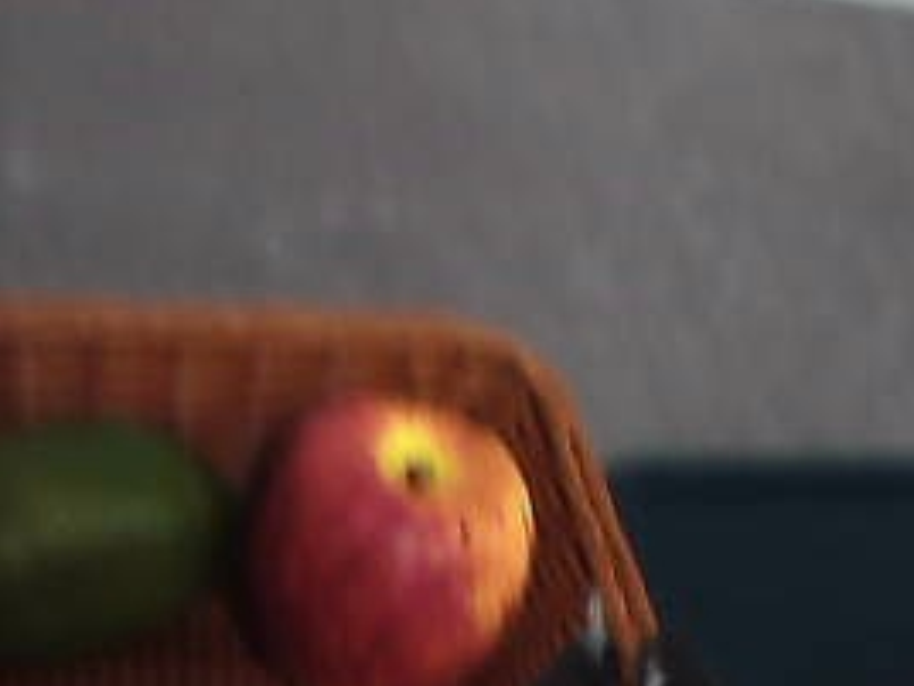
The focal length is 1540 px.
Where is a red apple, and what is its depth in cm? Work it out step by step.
Location: (393, 527)
Endpoints: (255, 527), (522, 581)
Size in pixels = sqrt((522 - 255)^2 + (581 - 527)^2) = 272 px
True size: about 6.6 cm
Distance = focal length * true size / size in pixels = 1540 * 6.6 / 272 = 37.4 cm
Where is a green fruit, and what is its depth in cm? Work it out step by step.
Location: (52, 544)
Endpoints: (34, 428), (72, 657)
Size in pixels = sqrt((72 - 34)^2 + (657 - 428)^2) = 232 px
True size: about 5.4 cm
Distance = focal length * true size / size in pixels = 1540 * 5.4 / 232 = 35.8 cm
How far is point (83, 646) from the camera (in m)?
0.366
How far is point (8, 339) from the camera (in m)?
0.390
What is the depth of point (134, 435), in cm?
37.8
